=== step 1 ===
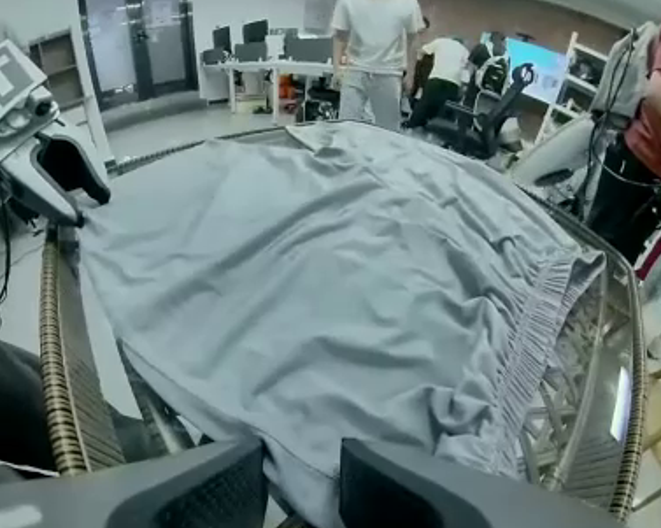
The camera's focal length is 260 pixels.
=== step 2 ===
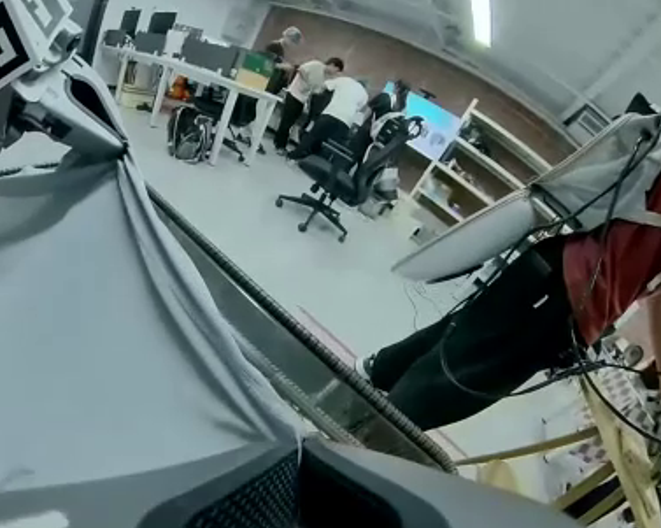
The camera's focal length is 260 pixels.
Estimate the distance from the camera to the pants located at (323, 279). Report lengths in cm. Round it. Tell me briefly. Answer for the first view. Approximately 19 cm.
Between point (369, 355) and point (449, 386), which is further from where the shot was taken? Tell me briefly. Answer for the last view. Point (369, 355) is further.
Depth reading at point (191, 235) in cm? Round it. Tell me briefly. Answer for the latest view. 42 cm, roughly.
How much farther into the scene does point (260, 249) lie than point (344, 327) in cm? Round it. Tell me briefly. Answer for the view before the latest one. 5 cm more distance.
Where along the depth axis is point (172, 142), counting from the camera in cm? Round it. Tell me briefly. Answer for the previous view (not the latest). Roughly 276 cm.
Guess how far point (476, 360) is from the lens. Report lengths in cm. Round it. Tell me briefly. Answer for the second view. Close to 61 cm.
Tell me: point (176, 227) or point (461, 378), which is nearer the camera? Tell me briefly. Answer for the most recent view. I'd say point (176, 227).
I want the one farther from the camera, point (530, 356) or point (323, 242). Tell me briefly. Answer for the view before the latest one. The farther one is point (323, 242).
